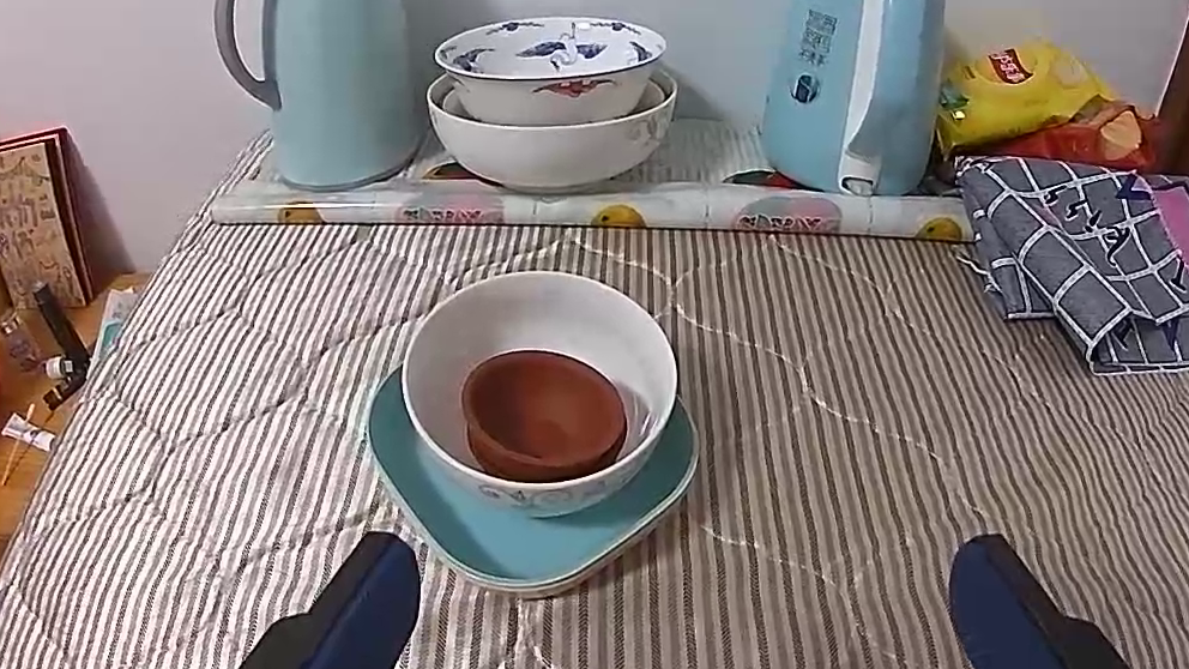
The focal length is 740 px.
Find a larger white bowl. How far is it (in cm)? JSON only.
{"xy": [513, 156], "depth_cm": 49.2}
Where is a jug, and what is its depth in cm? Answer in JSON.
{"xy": [346, 113], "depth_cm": 51.5}
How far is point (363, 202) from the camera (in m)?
0.508
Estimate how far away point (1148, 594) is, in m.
0.335
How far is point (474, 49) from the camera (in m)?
0.569
